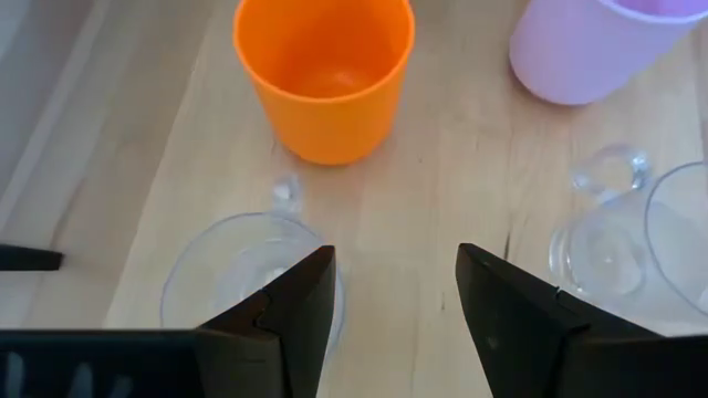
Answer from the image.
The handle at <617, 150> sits 0.24 m from the gripper's fingertips.
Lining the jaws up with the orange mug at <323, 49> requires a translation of 0.03 m to the left and 0.07 m up.
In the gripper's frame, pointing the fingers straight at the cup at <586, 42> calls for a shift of 0.12 m to the right and 0.07 m up.
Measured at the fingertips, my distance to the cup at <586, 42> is 0.19 m.
